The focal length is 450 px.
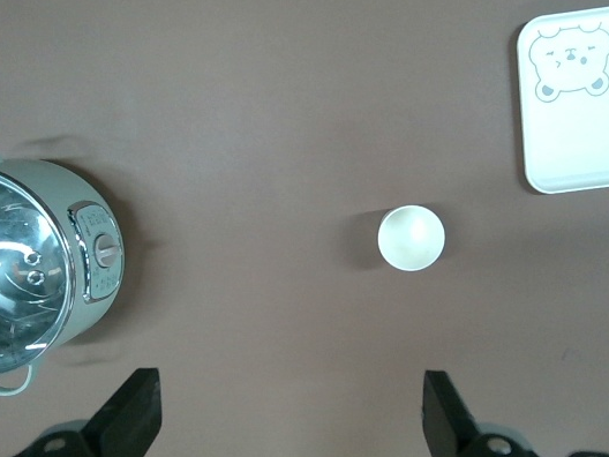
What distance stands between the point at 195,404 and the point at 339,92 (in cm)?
48.5

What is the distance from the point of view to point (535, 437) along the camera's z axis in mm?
626

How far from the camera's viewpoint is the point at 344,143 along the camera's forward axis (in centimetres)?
58.7

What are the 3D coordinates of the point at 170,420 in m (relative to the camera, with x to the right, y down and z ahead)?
(-0.198, 0.283, 0.664)

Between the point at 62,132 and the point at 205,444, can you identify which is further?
the point at 205,444

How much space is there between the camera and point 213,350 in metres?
0.643

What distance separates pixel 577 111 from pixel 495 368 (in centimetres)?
36.1

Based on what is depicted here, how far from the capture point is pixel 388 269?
607mm

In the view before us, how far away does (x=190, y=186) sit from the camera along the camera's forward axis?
0.610 metres

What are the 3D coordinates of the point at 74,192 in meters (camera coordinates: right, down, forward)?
(-0.282, -0.045, 0.555)

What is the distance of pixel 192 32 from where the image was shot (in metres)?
0.580

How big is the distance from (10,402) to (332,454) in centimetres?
48.5

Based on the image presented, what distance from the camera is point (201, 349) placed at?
0.644 m

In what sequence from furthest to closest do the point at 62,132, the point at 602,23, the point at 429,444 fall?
the point at 62,132
the point at 602,23
the point at 429,444

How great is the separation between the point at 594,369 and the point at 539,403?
3.50 inches

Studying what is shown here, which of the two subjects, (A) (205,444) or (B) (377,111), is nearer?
(B) (377,111)

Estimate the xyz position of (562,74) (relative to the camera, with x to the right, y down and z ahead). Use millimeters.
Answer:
(327, -196, 551)

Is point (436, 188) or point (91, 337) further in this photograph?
point (91, 337)

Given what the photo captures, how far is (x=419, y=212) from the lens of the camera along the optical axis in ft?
1.723

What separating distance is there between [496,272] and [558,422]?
0.789ft

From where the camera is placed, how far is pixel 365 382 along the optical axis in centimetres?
63.3

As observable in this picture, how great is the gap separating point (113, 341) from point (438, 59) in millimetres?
592

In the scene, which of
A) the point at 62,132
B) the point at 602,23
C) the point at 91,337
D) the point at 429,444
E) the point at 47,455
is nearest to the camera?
the point at 47,455
